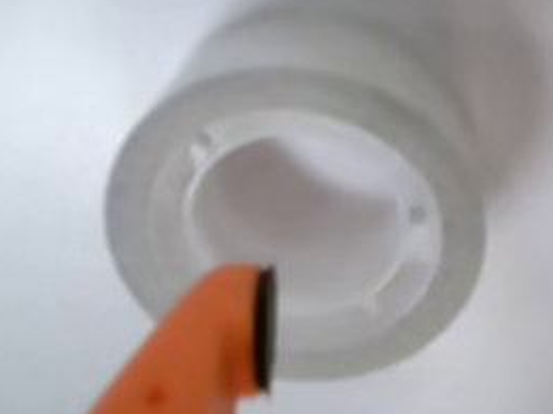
**Camera-to-spot at (511,353) range? Use a full sentence.**
The image puts the spot at (511,353) at a depth of 11.4 cm.

**Report the depth value at the spot at (47,132). Use a full sentence.**
In camera coordinates, the spot at (47,132) has a depth of 10.2 cm.

**How far are the spot at (266,402) and the spot at (47,132) from each other? Use a full sentence.**
From the spot at (266,402) to the spot at (47,132) it is 5.8 cm.

